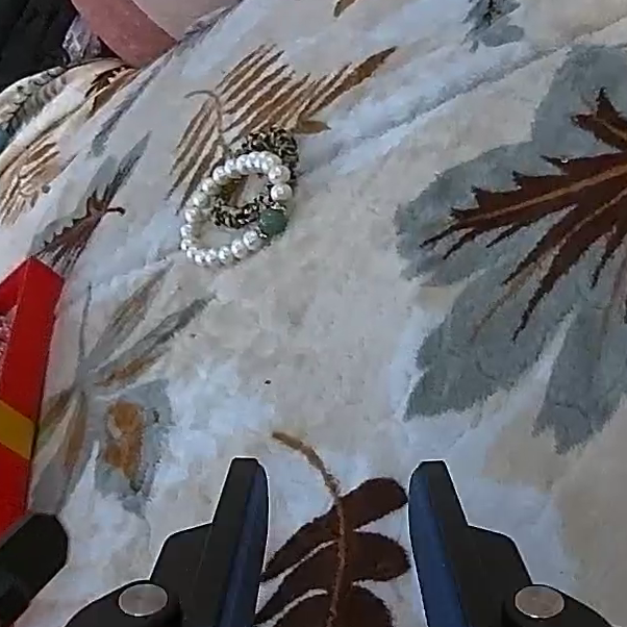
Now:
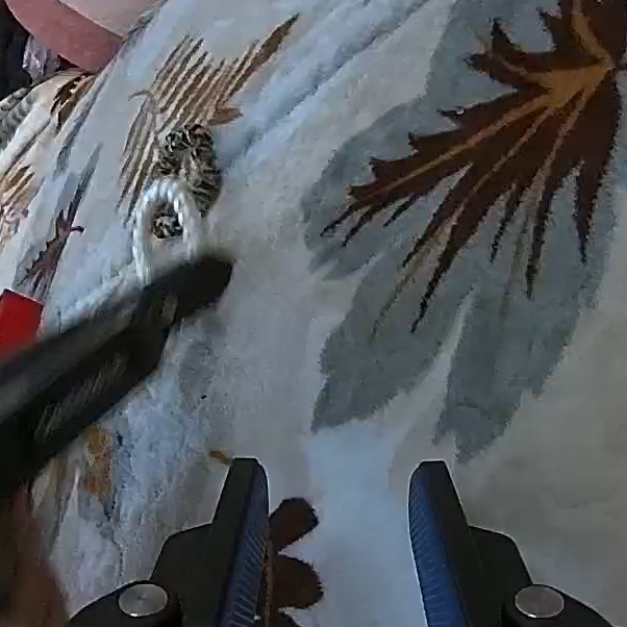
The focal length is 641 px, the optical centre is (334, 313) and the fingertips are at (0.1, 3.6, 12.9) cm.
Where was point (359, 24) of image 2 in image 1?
[466, 68]
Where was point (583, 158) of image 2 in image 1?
out of view
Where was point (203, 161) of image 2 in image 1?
[287, 164]
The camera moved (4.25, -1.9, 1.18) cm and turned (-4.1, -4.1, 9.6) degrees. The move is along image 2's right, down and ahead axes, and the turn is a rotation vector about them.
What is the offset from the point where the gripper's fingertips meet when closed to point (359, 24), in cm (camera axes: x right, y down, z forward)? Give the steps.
Match in image 1: (466, 68)
Lens distortion: significant, but it mostly cancels in the depth
Corrected for the turn = (466, 68) rotated by (4.1, 4.1, -9.6) degrees = (470, -14)
Shift in x = 470 - 359 = 111 px
Pixels from centre = 470 - 334 = 136 px
Depth = (focal length · move right - pixels from centre · move ahead) / shift = (641 · 4.25 - 136 · 1.18) / 111 = (2724.25 - 160.48) / 111 = 2563.77 / 111 = 23.1 cm
Right of the camera ≈ 1.0 cm
Down from the camera ≈ -11.2 cm
From the fingertips = (right, down, depth) - fingertips = (1.0, -11.2, 23.1) - (0.1, 3.6, 12.9) = (0.9, -14.8, 10.2) cm
Is that point where the fingertips would close? no
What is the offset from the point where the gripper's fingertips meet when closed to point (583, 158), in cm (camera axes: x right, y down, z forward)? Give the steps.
Match in image 1: out of view, so can't triangulate
Depth by eye ≈ 13.5 cm
Right of the camera ≈ 5.7 cm
Down from the camera ≈ -3.5 cm
From the fingertips = (right, down, depth) - fingertips = (5.7, -3.5, 13.5) - (0.1, 3.6, 12.9) = (5.6, -7.1, 0.6) cm
Is that point where the fingertips would close? no
